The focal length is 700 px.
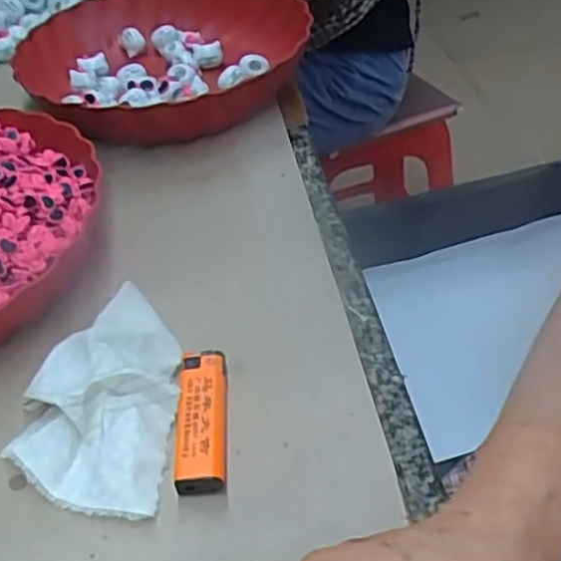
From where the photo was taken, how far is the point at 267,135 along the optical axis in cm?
54.3

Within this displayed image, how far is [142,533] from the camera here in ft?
1.036

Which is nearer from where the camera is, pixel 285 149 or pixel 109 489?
pixel 109 489

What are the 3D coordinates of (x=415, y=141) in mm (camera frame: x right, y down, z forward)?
(223, -230, 1158)

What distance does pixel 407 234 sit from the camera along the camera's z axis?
74.2cm

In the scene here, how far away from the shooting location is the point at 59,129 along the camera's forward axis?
504 mm

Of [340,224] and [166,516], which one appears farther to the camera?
[340,224]

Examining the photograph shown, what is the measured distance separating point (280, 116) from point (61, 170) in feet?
0.590

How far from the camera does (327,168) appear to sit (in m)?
1.128

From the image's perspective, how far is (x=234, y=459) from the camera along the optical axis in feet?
1.116

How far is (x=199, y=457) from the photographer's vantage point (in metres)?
0.328

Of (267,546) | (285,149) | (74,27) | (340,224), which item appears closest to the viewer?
(267,546)

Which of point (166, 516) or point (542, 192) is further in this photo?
point (542, 192)

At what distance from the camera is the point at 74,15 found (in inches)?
27.66

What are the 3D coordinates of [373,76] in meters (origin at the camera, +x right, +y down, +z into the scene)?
(0.130, -0.287, 0.980)

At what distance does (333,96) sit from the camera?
3.271 feet

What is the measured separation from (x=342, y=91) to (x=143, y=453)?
0.735m

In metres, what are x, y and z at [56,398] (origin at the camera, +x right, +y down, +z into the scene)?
(-0.111, 0.058, 0.345)

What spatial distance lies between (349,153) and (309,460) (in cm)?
82.0

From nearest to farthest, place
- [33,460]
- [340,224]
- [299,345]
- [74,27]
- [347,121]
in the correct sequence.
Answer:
[33,460]
[299,345]
[340,224]
[74,27]
[347,121]

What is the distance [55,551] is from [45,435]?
57mm

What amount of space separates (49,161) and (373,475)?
0.313m

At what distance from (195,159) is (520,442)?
1.171ft
